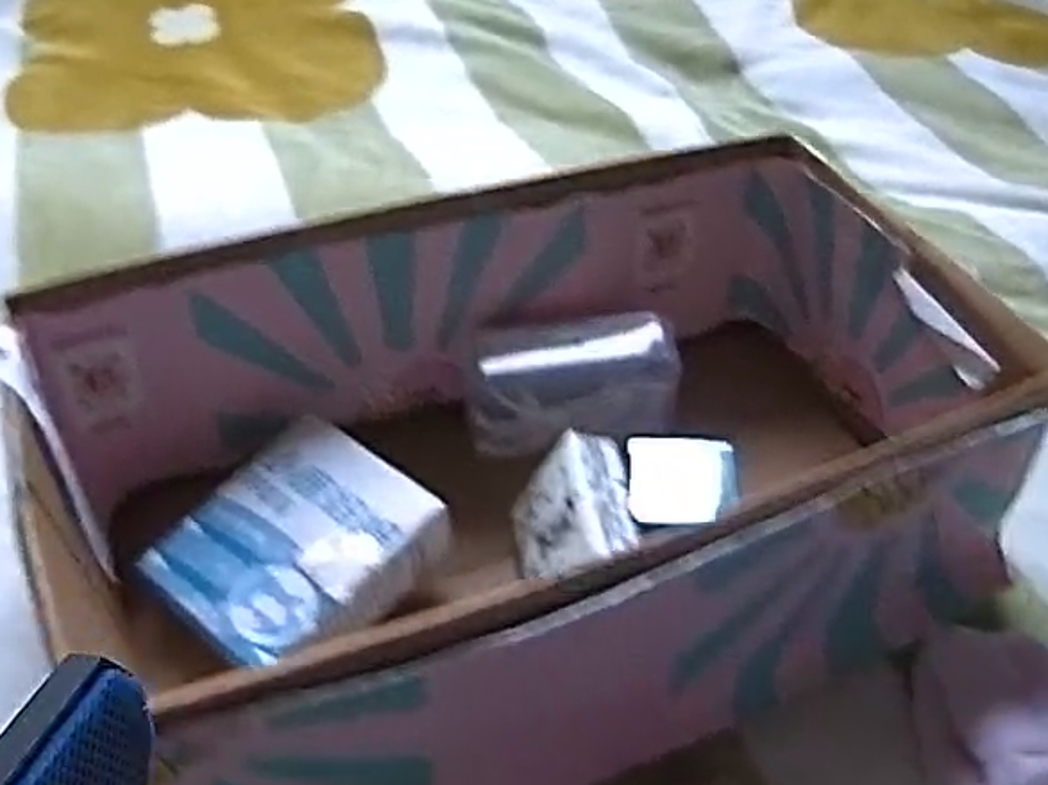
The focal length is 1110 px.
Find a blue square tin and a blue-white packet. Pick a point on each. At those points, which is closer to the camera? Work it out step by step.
Blue square tin: at (678, 481), depth ~ 38.2 cm
Blue-white packet: at (295, 544), depth ~ 34.2 cm
Depths: 34.2 < 38.2
Closer to the camera: blue-white packet
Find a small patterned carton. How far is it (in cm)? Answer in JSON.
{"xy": [576, 499], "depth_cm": 35.8}
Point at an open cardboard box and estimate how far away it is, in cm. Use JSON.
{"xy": [582, 694], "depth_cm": 29.0}
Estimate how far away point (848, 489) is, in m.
0.300
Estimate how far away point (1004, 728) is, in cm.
31.8
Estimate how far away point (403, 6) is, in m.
0.712
